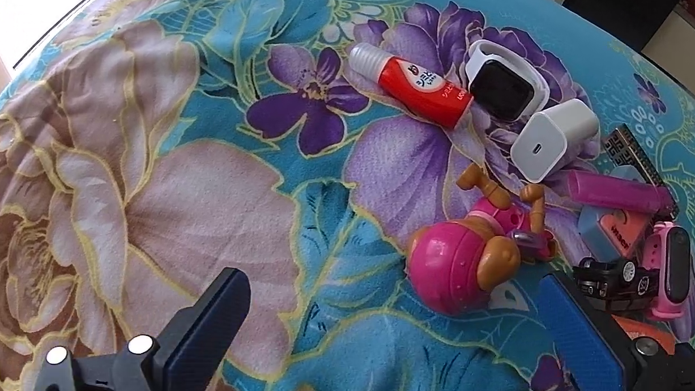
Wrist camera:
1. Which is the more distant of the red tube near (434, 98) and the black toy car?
red tube
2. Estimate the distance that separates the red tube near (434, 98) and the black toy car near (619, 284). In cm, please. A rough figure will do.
14
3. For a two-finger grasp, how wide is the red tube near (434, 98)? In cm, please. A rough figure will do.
2
